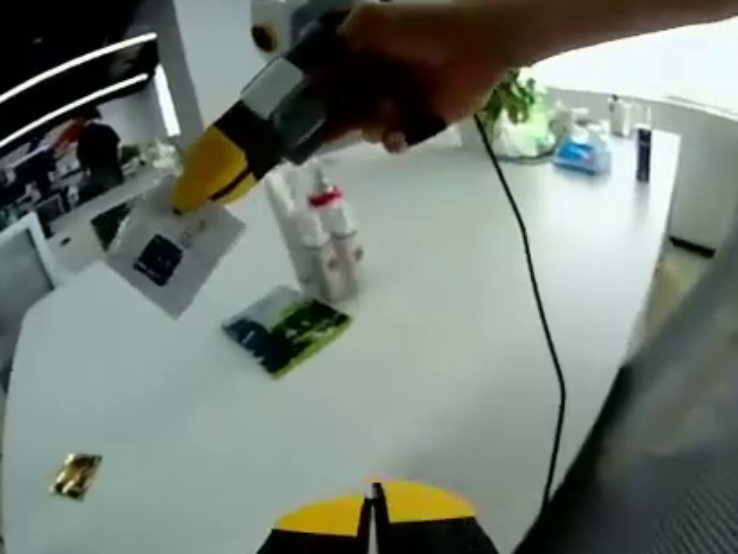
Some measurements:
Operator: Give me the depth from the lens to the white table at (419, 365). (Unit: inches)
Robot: 14.0 in
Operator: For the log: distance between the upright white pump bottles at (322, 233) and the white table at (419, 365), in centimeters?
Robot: 19.0 cm
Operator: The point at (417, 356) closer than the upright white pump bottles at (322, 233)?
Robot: yes
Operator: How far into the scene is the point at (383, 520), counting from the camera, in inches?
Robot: 3.3 in
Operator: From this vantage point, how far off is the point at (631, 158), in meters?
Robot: 0.891 m
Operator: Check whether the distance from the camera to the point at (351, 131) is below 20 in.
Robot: yes
